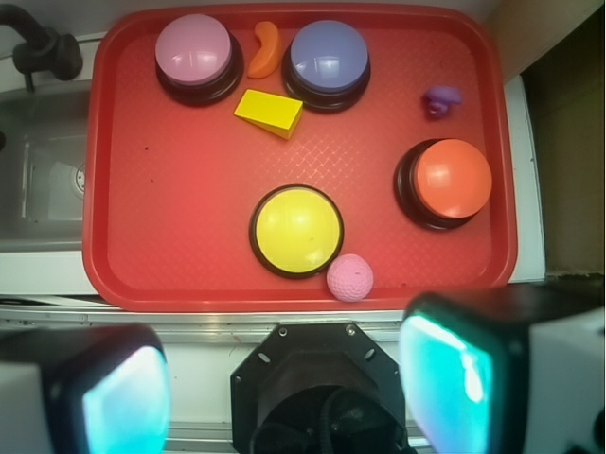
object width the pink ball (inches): 1.6
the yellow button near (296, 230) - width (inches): 3.2
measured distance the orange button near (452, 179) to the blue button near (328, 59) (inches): 6.0
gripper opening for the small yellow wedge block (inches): 1.3
